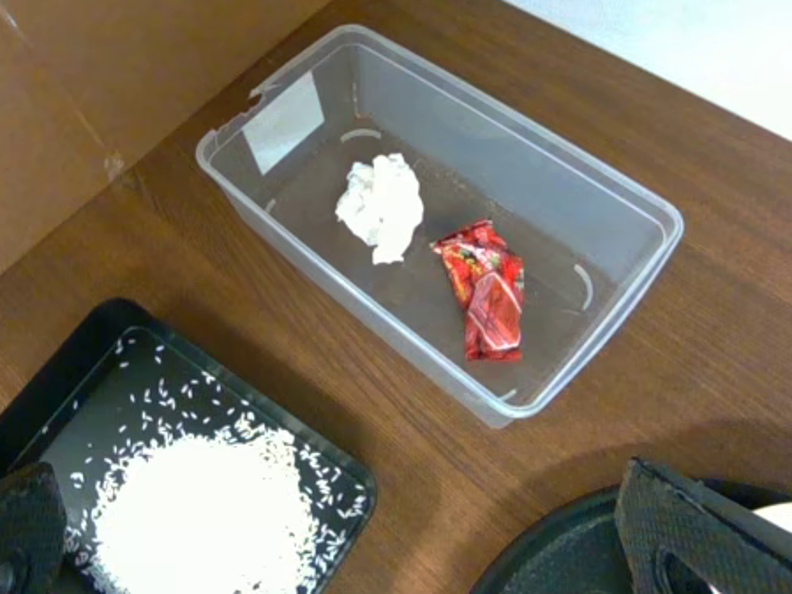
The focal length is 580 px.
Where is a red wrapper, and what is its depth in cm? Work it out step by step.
Position in the image: (482, 267)
Opposite edges: (469, 226), (509, 359)
Size in the image = sqrt((509 - 469)**2 + (359 - 226)**2) = 139 px
Actual size ~ 11.1 cm
Distance = focal length * actual size / size in the image = 580 * 11.1 / 139 = 46.3 cm
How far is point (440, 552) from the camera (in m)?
0.388
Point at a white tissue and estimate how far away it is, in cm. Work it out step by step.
Position in the image: (381, 201)
Opposite edges: (351, 232), (416, 180)
Size in the image = sqrt((416 - 351)**2 + (232 - 180)**2) = 83 px
Actual size ~ 7.0 cm
Distance = focal length * actual size / size in the image = 580 * 7.0 / 83 = 48.9 cm
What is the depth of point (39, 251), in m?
0.536
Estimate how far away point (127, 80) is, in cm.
50.6
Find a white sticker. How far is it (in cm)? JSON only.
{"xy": [291, 118], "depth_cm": 50.8}
